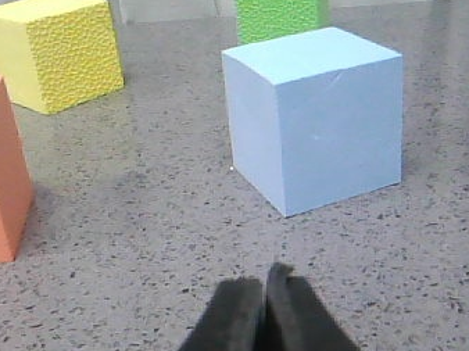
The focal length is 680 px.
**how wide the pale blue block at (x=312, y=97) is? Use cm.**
Approximately 8.1 cm.

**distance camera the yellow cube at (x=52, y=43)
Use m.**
Approximately 0.420 m.

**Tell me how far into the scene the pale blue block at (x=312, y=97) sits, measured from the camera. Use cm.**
Approximately 27.6 cm.

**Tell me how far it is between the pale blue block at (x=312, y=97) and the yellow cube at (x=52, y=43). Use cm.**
Approximately 21.3 cm.

